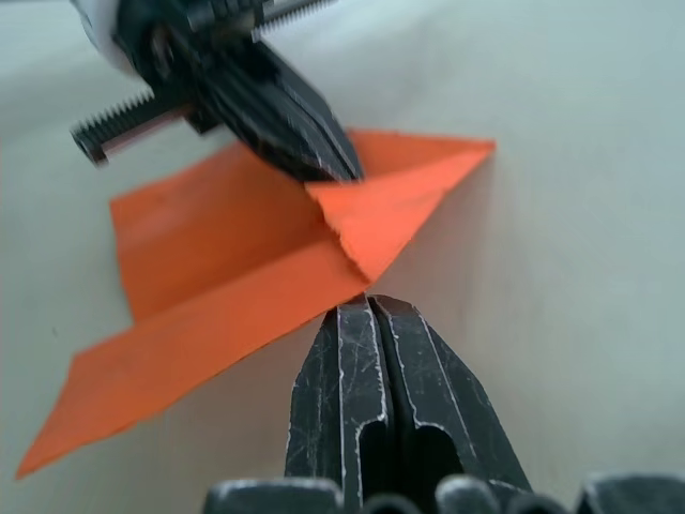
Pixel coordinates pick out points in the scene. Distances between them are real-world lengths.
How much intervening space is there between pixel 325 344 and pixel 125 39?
0.455 ft

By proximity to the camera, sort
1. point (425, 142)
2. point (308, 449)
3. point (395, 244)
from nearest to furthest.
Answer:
point (308, 449) < point (395, 244) < point (425, 142)

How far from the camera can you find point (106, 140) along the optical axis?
150 millimetres

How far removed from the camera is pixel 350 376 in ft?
0.208

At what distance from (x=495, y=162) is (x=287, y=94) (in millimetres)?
79

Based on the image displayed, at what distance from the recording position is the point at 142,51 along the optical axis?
0.147m

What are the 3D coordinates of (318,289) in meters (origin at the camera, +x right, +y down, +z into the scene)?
(-0.006, 0.008, 0.097)

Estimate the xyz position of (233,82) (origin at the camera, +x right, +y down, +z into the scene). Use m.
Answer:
(-0.037, -0.058, 0.142)

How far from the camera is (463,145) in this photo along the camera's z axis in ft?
0.514

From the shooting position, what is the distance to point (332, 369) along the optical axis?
6.6cm

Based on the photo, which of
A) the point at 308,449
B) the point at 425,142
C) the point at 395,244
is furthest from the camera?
the point at 425,142

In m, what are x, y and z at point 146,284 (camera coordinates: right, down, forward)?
(-0.074, 0.011, 0.156)

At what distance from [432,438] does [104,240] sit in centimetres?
17.3

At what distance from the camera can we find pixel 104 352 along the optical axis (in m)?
0.122

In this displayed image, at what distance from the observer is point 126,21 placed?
14.7 centimetres

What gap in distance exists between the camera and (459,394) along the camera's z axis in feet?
0.206

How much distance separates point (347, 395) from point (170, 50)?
0.458 ft

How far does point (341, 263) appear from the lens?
0.335ft

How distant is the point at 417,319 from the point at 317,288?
0.093 feet

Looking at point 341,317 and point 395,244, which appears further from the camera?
point 395,244

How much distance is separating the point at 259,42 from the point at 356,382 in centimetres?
13.7

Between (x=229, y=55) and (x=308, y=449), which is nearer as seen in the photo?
(x=308, y=449)

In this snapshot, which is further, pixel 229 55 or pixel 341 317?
pixel 229 55
